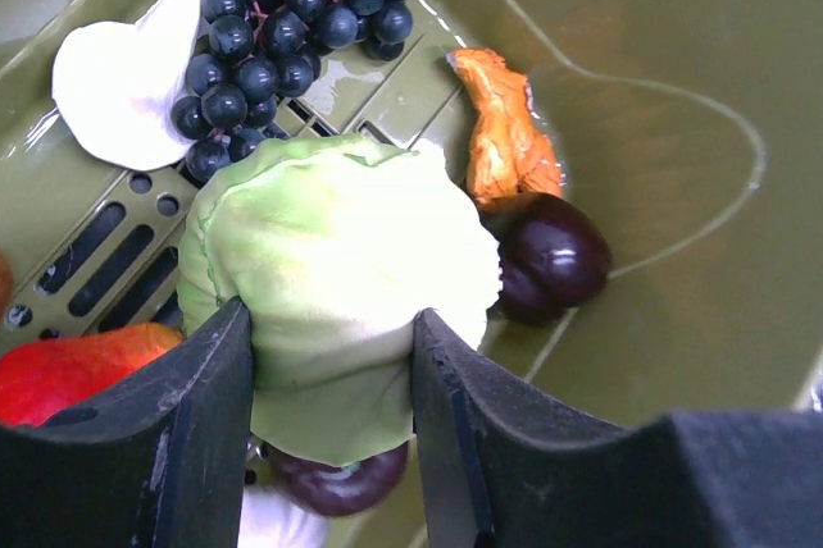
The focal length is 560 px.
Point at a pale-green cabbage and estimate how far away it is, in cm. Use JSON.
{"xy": [340, 260], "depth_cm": 12.9}
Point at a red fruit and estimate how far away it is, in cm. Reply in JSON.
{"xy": [59, 369], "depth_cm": 19.7}
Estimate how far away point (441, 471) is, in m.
0.096
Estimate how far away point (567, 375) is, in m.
0.248
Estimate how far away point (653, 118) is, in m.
0.253
